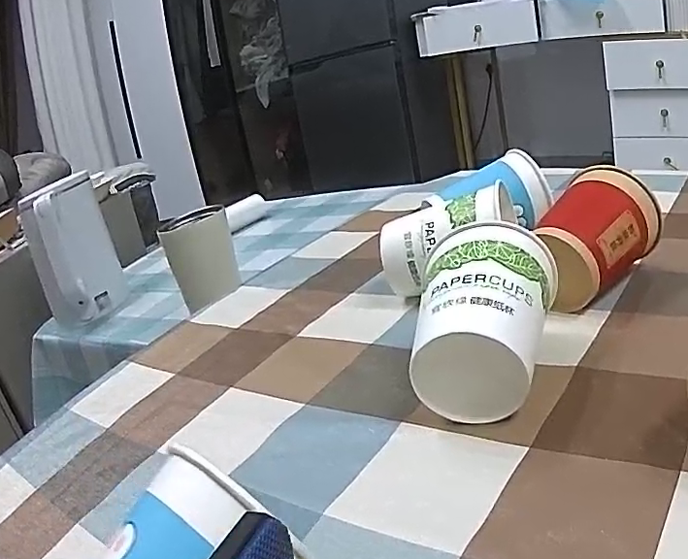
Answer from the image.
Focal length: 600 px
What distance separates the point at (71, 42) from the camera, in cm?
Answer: Around 303.9 centimeters
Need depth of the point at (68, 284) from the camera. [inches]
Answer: Around 35.2 inches
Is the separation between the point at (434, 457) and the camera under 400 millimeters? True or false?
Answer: True
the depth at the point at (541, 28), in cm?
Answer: Around 173.1 centimeters
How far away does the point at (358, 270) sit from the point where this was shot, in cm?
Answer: Around 49.4 centimeters
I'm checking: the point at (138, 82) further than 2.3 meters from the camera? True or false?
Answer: True
